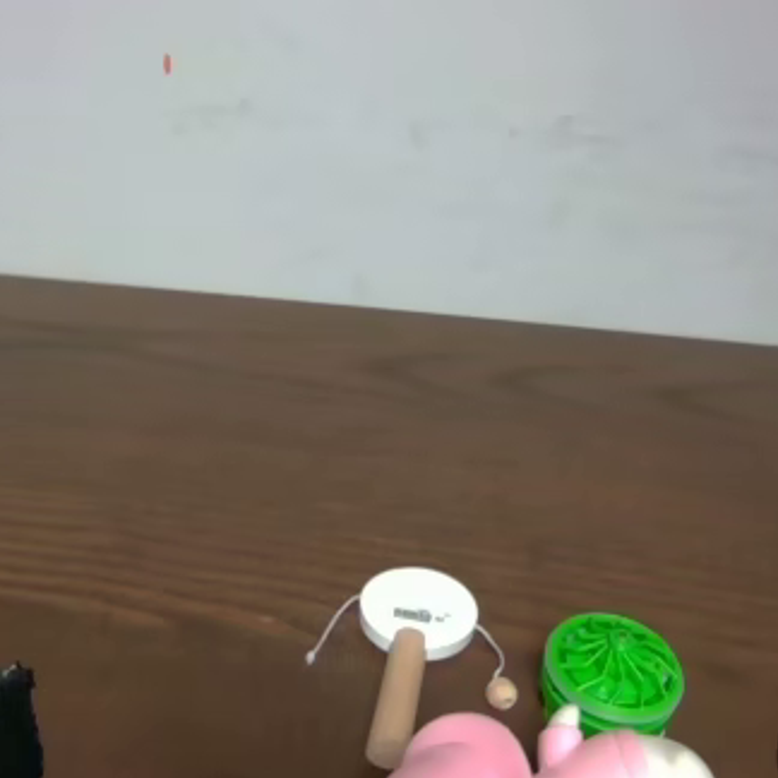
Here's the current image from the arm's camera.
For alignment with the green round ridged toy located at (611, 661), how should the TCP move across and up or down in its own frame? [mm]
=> right 80 mm; down 133 mm
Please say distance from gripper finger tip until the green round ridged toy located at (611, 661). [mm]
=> 219 mm
